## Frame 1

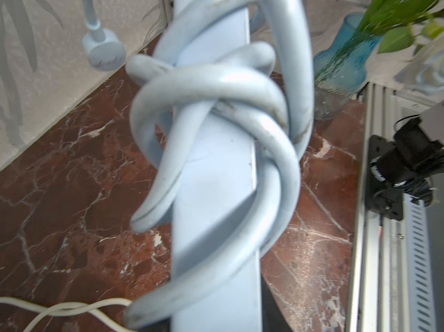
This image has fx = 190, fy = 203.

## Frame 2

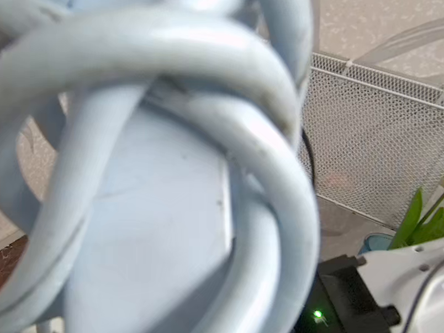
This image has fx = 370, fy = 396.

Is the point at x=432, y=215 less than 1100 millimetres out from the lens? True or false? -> true
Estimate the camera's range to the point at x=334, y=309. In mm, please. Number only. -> 266
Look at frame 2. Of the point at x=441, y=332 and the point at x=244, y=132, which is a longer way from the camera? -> point at x=441, y=332
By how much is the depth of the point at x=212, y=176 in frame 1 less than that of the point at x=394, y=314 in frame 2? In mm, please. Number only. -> 191
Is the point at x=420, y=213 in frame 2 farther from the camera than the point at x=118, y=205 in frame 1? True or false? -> true
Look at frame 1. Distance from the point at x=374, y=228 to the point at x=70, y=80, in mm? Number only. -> 783
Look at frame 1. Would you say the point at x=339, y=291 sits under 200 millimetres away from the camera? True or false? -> false
